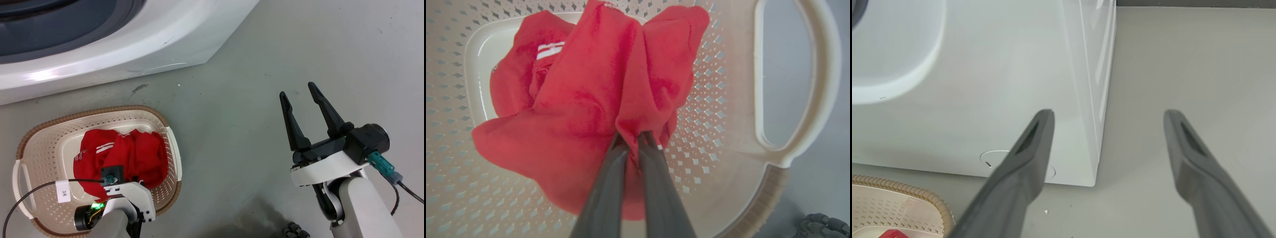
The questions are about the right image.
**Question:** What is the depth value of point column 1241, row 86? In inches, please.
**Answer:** 22.5

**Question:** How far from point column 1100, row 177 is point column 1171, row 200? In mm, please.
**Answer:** 129

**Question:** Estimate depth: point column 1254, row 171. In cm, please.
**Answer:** 45.9

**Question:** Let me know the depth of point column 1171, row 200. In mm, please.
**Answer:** 461

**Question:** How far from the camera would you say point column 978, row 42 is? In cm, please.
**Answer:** 24.2

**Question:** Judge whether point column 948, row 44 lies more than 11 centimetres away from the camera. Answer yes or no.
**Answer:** yes

